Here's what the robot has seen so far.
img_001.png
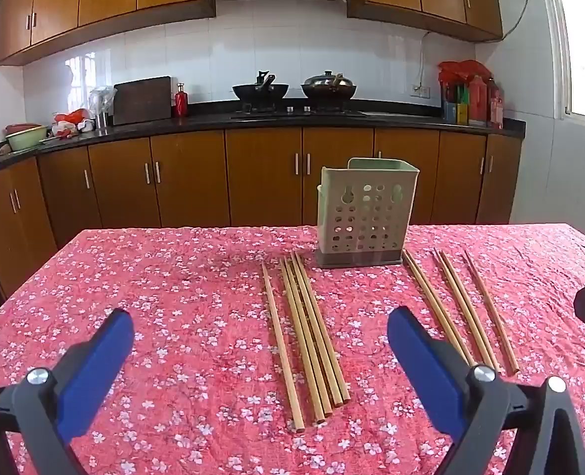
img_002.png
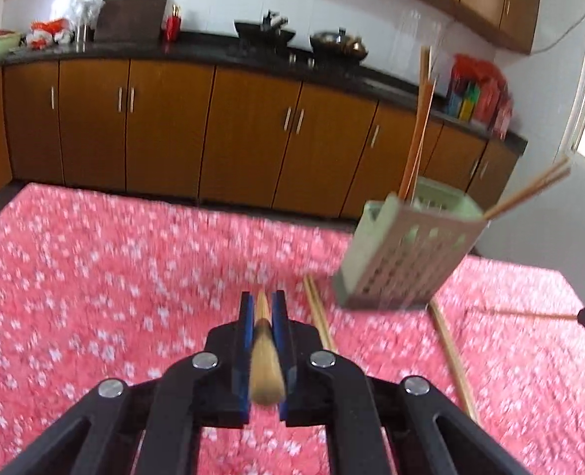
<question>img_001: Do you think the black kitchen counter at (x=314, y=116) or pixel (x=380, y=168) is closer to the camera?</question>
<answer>Pixel (x=380, y=168)</answer>
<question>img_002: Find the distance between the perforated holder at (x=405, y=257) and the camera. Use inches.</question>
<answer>11.6 in</answer>
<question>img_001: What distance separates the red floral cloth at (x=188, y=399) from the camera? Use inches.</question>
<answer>8.8 in</answer>
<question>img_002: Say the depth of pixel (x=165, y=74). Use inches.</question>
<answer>42.3 in</answer>
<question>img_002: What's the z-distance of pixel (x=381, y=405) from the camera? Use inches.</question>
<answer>2.6 in</answer>
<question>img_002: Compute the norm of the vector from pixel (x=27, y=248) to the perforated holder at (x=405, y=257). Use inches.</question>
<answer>16.5 in</answer>
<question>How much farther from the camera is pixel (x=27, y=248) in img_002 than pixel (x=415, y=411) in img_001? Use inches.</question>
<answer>1.5 in</answer>
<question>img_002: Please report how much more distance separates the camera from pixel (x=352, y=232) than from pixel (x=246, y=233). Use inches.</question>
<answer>51.3 in</answer>
